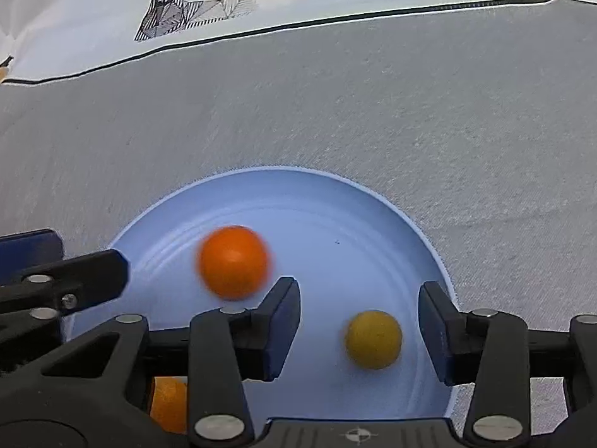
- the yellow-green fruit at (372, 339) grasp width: 2.6 centimetres
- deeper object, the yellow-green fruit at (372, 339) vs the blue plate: the blue plate
